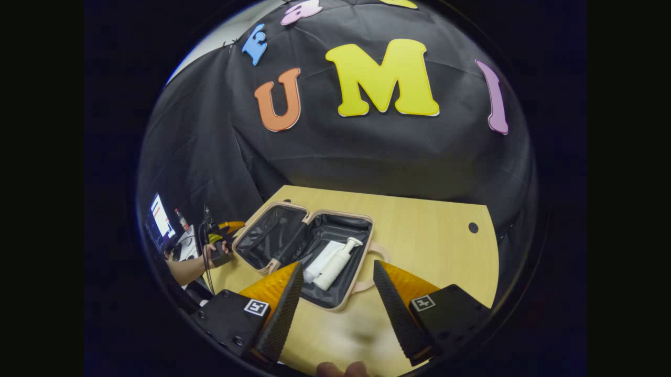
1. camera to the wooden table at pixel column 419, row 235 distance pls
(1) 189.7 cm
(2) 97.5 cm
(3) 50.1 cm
3
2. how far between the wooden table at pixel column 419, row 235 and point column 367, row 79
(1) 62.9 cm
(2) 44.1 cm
1
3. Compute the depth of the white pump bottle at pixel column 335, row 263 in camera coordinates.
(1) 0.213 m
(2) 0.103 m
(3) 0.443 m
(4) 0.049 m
3
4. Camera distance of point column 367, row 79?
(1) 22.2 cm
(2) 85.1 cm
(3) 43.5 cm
3
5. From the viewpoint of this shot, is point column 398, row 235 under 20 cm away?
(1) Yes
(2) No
2
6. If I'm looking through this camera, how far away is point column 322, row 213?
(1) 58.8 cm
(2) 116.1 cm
1
